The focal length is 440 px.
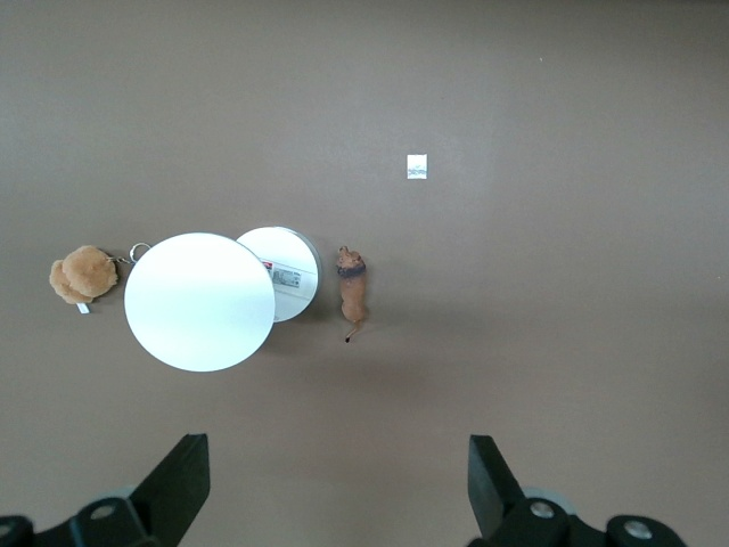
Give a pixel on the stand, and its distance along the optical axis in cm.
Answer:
(199,303), 35.8 cm

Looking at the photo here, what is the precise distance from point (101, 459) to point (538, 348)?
618 mm

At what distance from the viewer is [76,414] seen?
23.80 inches

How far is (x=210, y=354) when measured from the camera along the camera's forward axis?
1.203ft

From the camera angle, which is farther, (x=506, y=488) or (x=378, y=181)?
(x=378, y=181)

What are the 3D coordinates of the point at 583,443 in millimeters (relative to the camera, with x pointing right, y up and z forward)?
(291, -223, 591)

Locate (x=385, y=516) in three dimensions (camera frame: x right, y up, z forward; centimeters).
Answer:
(2.4, -33.3, 61.4)

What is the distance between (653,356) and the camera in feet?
1.875

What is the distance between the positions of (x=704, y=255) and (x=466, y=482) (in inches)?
16.76

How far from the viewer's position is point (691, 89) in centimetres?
52.4

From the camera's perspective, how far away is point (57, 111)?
21.56 inches

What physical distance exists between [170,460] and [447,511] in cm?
57.6

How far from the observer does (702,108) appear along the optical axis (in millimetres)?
527

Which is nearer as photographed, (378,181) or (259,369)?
(378,181)

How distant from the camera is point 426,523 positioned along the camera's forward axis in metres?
0.614

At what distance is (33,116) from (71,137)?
52mm

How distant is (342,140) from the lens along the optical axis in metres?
0.544

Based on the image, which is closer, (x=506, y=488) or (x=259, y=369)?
(x=506, y=488)
